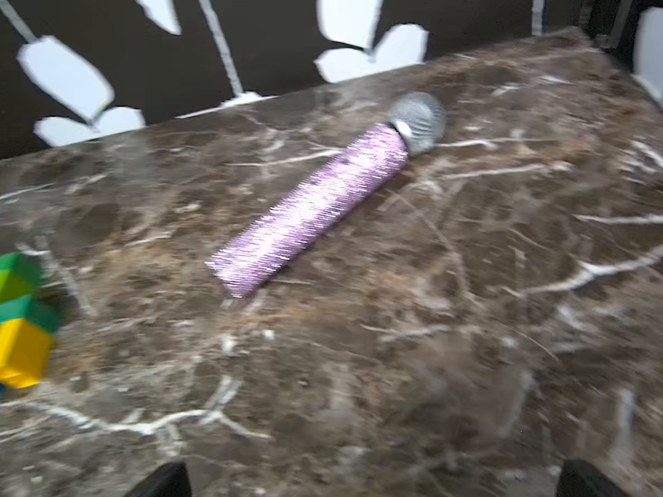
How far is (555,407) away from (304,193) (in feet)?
0.731

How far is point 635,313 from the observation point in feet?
0.717

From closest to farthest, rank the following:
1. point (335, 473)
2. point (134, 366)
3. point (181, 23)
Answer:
point (335, 473) → point (134, 366) → point (181, 23)

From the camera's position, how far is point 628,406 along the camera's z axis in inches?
7.47

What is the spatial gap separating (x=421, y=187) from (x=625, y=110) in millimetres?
208

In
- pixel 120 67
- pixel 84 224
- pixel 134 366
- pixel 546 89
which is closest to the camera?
pixel 134 366

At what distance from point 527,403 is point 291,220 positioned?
0.202m

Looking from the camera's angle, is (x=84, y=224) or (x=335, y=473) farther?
(x=84, y=224)

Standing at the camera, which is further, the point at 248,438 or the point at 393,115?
the point at 393,115

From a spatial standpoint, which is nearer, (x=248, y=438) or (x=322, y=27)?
(x=248, y=438)

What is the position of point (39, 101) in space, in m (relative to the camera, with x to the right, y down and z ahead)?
(-0.371, -0.174, 0.525)

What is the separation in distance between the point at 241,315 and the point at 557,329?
0.228 m

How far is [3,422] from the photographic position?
0.952 ft

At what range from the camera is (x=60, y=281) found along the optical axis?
0.371 meters

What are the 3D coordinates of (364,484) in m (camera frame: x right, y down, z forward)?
(0.019, 0.125, 0.203)

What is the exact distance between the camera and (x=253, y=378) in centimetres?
26.0

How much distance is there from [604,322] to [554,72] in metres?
0.287

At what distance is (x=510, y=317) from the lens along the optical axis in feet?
0.782

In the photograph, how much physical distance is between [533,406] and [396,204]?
0.604ft

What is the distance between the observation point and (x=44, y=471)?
258 millimetres

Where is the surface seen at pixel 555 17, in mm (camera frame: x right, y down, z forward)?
(290, -276, 462)

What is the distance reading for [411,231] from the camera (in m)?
0.306

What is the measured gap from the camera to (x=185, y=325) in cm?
30.3
